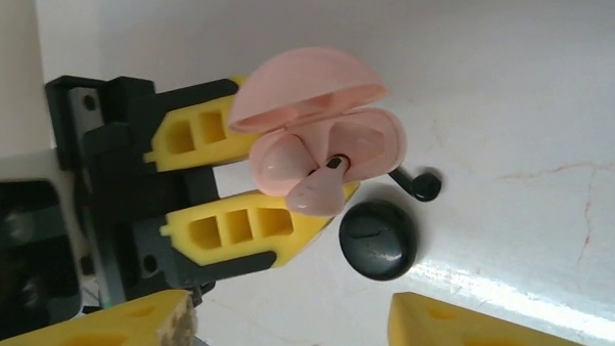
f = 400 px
To carry the pink lid over to the thin black earbud located at 425,186, should the arm head toward the right side of the frame?
A) no B) yes
Answer: B)
With y measured downward from the top of the image, whose center has the higher y number, the thin black earbud located at 425,186 or the pink lid?
A) the thin black earbud B) the pink lid
Answer: A)
Moving straight at a fixed speed, which of the pink lid or the thin black earbud located at 425,186 would take the camera fewer seconds to touch?
A) the pink lid B) the thin black earbud
Answer: A)
If y increases upward from the bottom of the image, is the y of the thin black earbud located at 425,186 minus the y of the pink lid positive or negative?
A) positive B) negative
Answer: B)
A person facing the same way as the camera: which side of the pink lid is the thin black earbud located at 425,186 on for them, right or left?
A) left B) right
Answer: B)
